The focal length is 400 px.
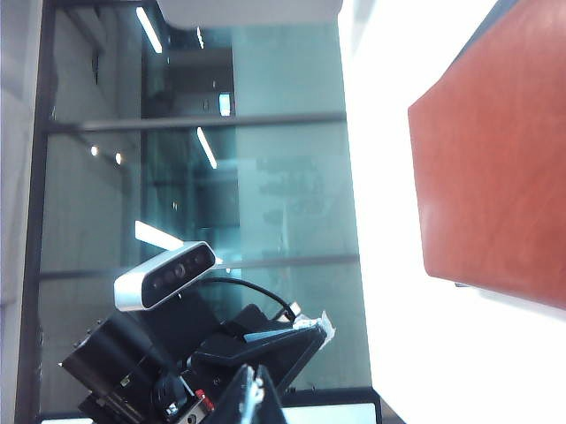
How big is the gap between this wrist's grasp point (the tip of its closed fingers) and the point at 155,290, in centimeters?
18.3

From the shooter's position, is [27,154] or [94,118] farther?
[94,118]

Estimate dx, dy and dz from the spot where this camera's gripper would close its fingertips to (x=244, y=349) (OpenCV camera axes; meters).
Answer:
(-0.018, 0.049, 0.156)

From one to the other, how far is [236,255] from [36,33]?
2141mm

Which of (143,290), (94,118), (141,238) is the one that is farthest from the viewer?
(94,118)

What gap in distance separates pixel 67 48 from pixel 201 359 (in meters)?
3.57

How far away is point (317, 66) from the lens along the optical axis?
2949 millimetres

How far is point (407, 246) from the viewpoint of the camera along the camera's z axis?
20.19 inches

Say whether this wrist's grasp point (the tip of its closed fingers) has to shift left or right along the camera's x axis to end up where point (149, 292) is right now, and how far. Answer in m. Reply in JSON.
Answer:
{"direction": "left", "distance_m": 0.080}

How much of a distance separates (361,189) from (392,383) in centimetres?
33.6

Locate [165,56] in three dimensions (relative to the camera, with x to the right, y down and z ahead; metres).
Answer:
(-0.978, -1.239, 3.233)

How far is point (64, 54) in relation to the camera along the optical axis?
308.2cm

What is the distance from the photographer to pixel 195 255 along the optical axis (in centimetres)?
28.9

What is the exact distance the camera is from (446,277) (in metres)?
0.30

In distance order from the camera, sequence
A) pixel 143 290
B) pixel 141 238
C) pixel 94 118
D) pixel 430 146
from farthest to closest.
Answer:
pixel 94 118, pixel 141 238, pixel 430 146, pixel 143 290

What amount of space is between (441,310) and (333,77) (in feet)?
8.94

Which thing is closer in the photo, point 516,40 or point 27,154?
point 516,40

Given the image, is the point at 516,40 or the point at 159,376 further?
the point at 159,376

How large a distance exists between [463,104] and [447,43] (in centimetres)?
15.3

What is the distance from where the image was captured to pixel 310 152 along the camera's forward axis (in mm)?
2826

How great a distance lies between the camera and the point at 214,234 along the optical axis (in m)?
2.82

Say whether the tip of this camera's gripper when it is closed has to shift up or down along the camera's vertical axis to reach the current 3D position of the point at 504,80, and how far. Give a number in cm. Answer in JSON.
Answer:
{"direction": "up", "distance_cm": 10.3}

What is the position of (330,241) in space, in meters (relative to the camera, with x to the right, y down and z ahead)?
(0.281, 0.206, 2.670)

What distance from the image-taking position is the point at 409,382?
21.17 inches

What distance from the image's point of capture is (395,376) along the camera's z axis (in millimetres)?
605

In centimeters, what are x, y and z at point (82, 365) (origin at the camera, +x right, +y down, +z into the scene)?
(-15.2, 11.4, 29.9)

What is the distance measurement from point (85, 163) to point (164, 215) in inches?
29.34
